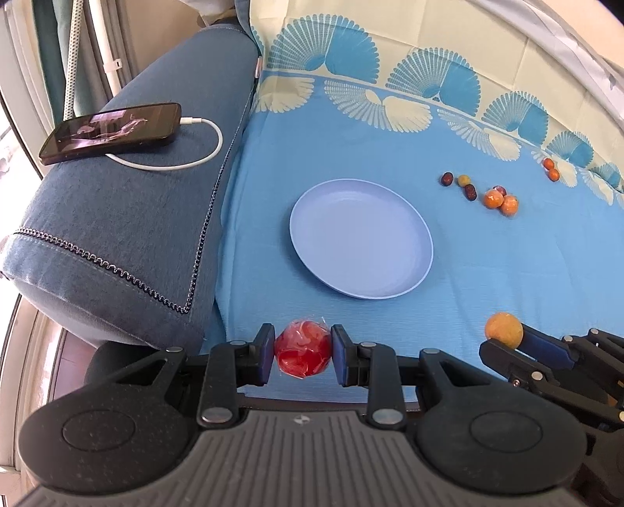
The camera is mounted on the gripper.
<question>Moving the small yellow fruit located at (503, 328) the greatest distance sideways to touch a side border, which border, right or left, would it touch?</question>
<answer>left</answer>
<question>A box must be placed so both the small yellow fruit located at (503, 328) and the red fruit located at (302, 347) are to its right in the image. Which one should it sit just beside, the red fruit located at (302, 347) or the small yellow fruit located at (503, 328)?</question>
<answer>the red fruit</answer>
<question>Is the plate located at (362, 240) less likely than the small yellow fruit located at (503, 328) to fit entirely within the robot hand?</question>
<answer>yes</answer>
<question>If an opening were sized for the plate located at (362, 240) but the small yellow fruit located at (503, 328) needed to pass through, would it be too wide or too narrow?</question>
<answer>too wide</answer>
